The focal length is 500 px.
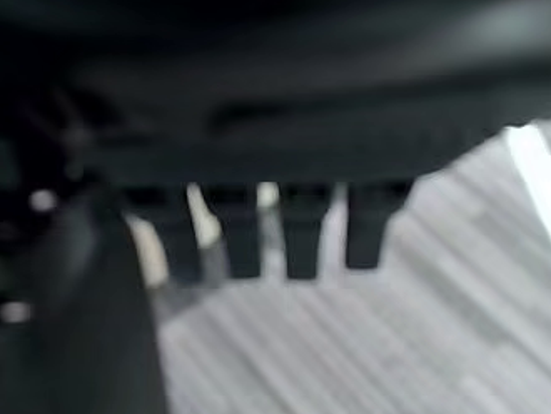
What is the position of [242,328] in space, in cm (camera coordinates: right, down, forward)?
(-4.4, 16.2, 65.5)

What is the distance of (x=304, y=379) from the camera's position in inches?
23.98

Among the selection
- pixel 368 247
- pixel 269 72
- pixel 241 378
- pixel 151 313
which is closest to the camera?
pixel 269 72

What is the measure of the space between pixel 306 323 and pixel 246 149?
605 mm

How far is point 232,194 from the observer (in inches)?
3.96

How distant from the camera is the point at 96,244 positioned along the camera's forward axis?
0.252 feet

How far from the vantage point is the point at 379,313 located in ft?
2.109

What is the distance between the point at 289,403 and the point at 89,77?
1.969ft

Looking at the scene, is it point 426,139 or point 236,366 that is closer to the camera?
point 426,139

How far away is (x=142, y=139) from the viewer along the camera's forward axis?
0.065 meters

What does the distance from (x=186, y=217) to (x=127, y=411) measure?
4.1 centimetres

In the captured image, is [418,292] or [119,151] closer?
[119,151]

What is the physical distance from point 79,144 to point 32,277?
1.9 cm

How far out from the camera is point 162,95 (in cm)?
5.8

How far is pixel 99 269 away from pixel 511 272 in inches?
26.49

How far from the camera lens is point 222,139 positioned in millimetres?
65

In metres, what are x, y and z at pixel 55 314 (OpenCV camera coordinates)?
(-0.030, 0.015, 0.069)

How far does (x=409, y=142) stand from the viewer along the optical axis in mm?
65

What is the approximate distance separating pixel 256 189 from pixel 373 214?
30 mm

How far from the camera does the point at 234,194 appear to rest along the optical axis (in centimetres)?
10.1

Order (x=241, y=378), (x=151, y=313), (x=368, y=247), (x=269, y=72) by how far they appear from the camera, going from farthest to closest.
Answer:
(x=241, y=378), (x=368, y=247), (x=151, y=313), (x=269, y=72)

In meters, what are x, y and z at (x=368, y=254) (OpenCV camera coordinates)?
(0.024, 0.012, 0.128)

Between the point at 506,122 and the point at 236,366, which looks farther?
the point at 236,366
